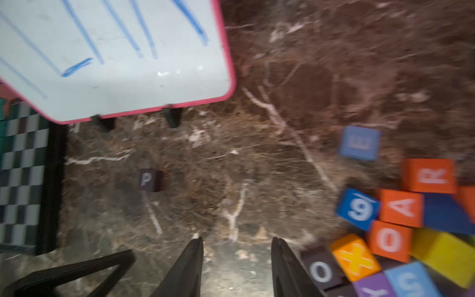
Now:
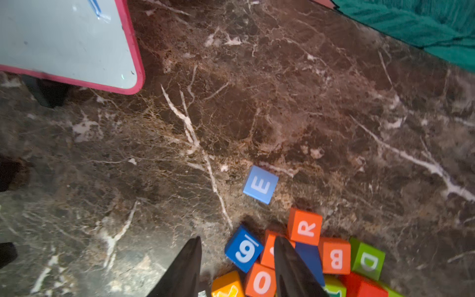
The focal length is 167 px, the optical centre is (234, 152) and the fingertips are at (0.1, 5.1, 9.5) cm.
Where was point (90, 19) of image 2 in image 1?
[201, 50]
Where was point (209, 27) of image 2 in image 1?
[270, 26]
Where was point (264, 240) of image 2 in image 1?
[380, 195]
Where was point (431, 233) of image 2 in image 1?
out of view
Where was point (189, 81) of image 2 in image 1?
[264, 75]
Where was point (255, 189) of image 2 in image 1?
[355, 148]
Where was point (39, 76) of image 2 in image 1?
[169, 107]
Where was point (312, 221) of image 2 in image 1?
[438, 167]
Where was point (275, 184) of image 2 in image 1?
[378, 137]
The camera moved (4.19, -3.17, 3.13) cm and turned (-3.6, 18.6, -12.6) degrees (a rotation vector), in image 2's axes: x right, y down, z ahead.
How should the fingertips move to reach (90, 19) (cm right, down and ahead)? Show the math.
Same point in image 1: (201, 50)
Lens distortion: small
Without the rotation = (201, 50) rotated by (3.6, -18.6, 12.6) degrees = (166, 11)
Shift in x = 166 - 90 = 76 px
Pixels from centre = 166 - 234 = -68 px
Depth = (focal length * move right - pixels from centre * move ahead) / shift = (167 * 4.19 - (-68) * 3.13) / 76 = (699.73 - (-212.84)) / 76 = 912.57 / 76 = 12.0 cm
Right of the camera: about -10.4 cm
Down from the camera: about -8.9 cm
From the fingertips = (right, down, depth) - fingertips = (-10.4, -8.9, 12.0) - (0.1, 5.1, 9.5) = (-10.5, -14.0, 2.5) cm
If I closed now, would that point be between the fingertips? no
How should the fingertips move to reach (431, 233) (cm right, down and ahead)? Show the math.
Same point in image 1: out of view, so can't triangulate
Depth: about 19.8 cm
Right of the camera: about 23.4 cm
Down from the camera: about 9.0 cm
From the fingertips = (right, down, depth) - fingertips = (23.4, 9.0, 19.8) - (0.1, 5.1, 9.5) = (23.3, 3.9, 10.3) cm
If I closed now, would that point be between the fingertips? no
